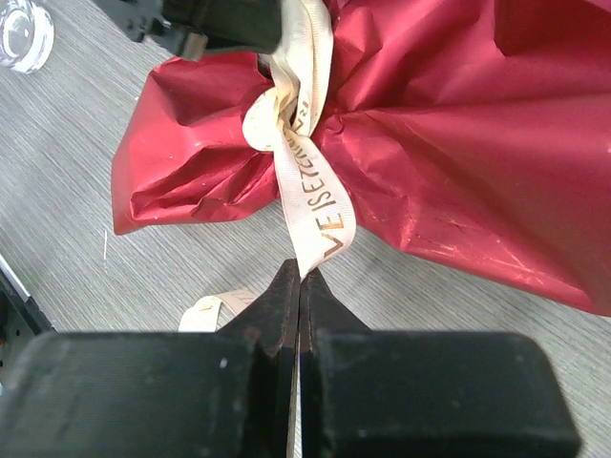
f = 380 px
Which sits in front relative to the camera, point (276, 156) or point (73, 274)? point (276, 156)
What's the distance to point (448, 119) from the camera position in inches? 5.3
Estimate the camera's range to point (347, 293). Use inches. 8.9
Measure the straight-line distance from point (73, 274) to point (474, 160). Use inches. 13.2
